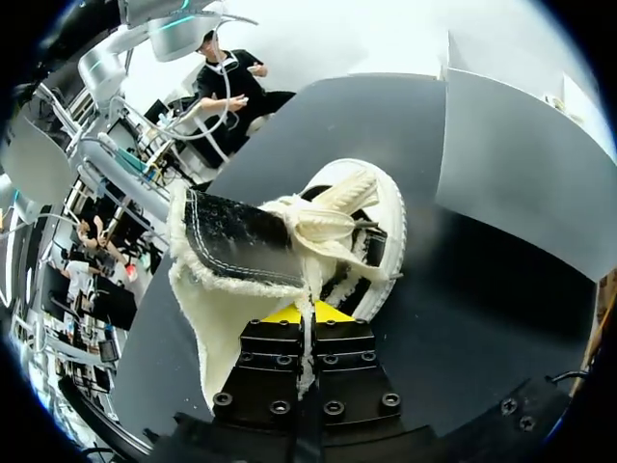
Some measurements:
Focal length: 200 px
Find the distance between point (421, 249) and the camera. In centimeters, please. 16.8
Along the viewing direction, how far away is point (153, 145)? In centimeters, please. 236.9
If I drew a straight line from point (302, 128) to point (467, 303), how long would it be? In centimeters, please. 36.7
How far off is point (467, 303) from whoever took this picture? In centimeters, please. 12.7
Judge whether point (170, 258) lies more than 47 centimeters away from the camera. Nope.
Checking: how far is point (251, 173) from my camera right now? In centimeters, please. 33.6
